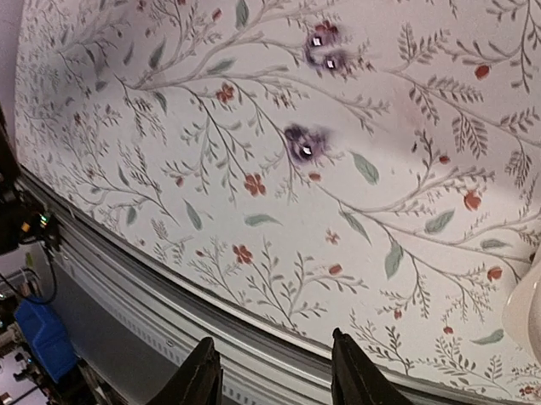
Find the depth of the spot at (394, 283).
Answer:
18.9 cm
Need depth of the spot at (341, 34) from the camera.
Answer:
16.0 cm
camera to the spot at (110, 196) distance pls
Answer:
31.4 cm
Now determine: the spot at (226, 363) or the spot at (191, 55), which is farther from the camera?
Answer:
the spot at (226, 363)
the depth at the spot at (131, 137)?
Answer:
27.0 cm
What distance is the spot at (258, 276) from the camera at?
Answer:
24.2 cm
